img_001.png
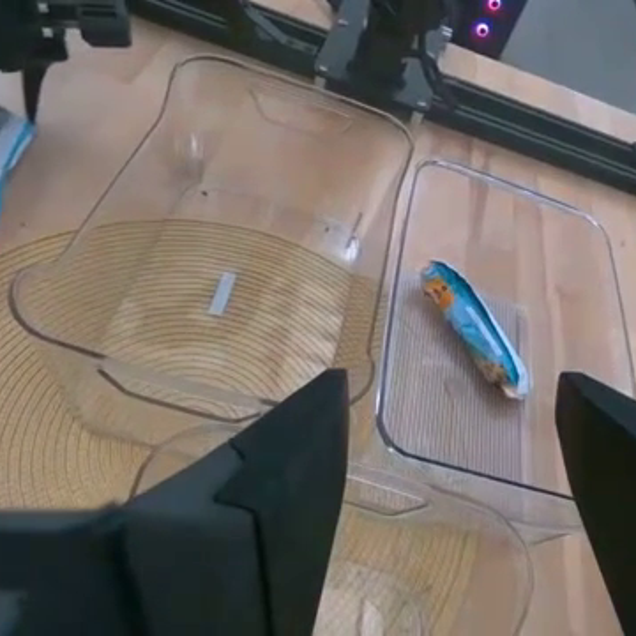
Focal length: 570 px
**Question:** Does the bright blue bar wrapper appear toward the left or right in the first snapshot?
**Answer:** right

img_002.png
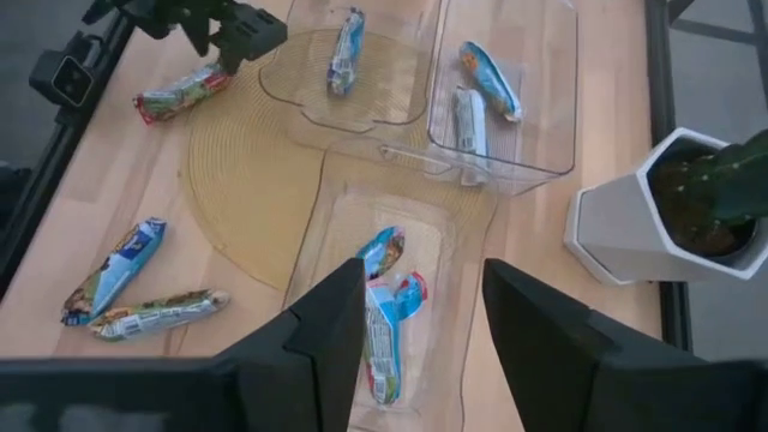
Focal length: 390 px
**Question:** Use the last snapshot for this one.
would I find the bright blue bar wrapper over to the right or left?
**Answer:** left

